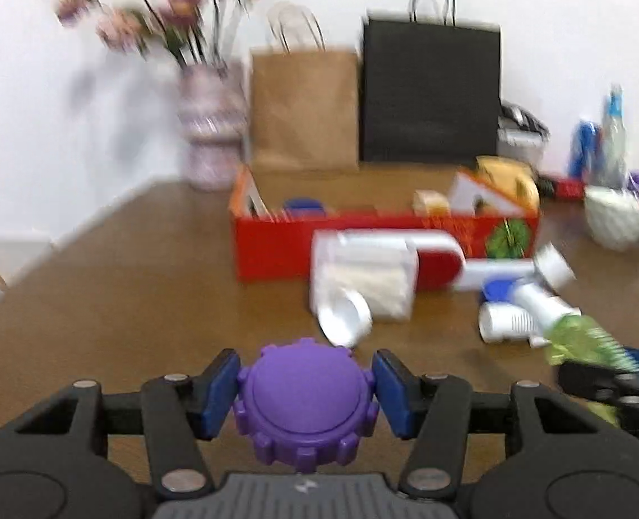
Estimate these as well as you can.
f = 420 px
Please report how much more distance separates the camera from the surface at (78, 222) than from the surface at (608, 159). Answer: 17.3 cm
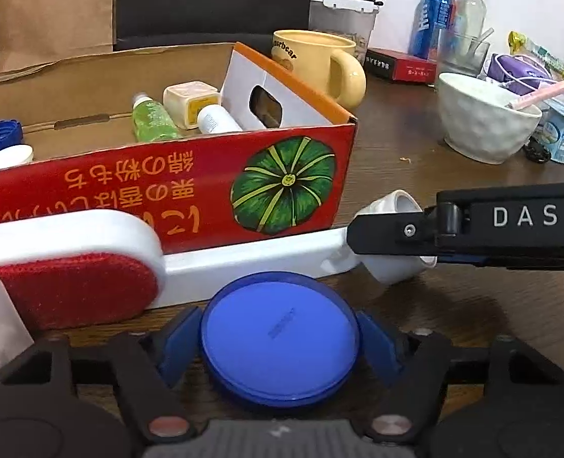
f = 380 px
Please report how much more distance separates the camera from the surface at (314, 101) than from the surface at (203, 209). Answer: 4.0 cm
